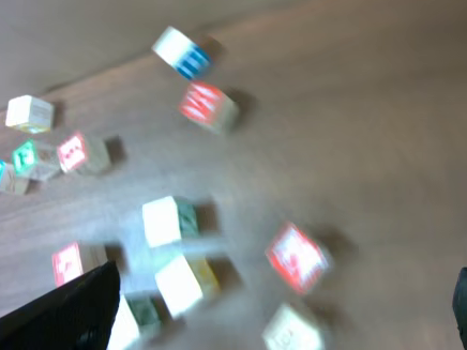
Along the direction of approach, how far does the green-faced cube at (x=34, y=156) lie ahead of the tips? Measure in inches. Around 9.3 in forward.
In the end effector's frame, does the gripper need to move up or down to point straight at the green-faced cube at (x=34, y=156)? You'd move down.
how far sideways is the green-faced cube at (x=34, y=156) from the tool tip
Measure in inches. Close to 9.9 in left.
